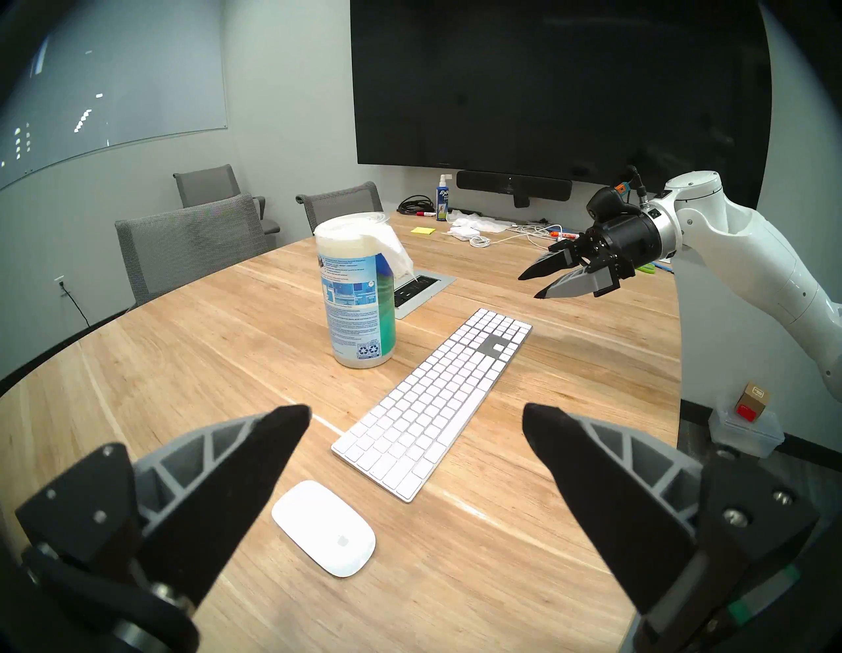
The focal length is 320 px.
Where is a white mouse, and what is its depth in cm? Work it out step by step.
Position in the image: (317, 520)
Opposite edges: (304, 550), (347, 504)
Size in pixels = sqrt((347 - 304)^2 + (550 - 504)^2) = 63 px
Real size ≈ 5.7 cm
Depth = focal length * real size / size in pixels = 320 * 5.7 / 63 = 29.0 cm
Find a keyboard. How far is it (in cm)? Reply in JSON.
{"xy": [405, 436], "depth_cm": 38.3}
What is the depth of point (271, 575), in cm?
25.1
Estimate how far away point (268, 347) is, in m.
0.551
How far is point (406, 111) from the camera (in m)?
1.309
